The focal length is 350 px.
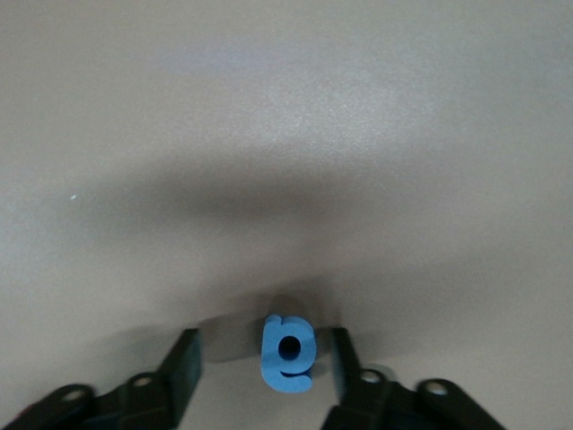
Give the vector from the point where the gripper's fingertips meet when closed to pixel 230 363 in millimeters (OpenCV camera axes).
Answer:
(-16, 7, -7)

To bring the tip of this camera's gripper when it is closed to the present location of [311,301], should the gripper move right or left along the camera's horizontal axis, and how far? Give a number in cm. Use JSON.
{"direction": "right", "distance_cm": 2.1}

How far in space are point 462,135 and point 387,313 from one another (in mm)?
81

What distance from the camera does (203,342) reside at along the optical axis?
156mm

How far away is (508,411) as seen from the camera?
6.23 inches

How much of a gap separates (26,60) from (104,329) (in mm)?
117

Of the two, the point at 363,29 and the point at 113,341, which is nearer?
the point at 363,29

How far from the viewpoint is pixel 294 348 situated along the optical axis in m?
0.153

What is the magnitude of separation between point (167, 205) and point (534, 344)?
0.173 meters

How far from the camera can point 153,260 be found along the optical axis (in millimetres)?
150

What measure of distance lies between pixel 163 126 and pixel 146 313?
0.269ft

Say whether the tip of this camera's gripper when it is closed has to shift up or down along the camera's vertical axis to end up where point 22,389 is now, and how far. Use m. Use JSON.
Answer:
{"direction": "down", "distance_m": 0.021}

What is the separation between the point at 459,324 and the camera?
152mm

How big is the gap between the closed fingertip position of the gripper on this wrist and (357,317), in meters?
0.045

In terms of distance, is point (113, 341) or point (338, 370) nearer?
point (338, 370)

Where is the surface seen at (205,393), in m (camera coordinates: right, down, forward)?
(-0.038, 0.082, 0.159)

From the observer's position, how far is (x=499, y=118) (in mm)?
139

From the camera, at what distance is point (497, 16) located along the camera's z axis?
133 millimetres

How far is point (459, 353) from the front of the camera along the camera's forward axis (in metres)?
0.154

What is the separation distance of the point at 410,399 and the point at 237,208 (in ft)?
0.306

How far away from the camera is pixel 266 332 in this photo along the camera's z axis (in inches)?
5.79

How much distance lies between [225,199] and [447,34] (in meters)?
0.110

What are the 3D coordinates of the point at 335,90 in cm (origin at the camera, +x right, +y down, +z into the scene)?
(1.9, -5.0, 13.8)

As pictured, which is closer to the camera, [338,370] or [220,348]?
[338,370]

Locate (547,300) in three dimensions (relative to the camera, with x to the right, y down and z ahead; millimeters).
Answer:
(113, 37, 150)
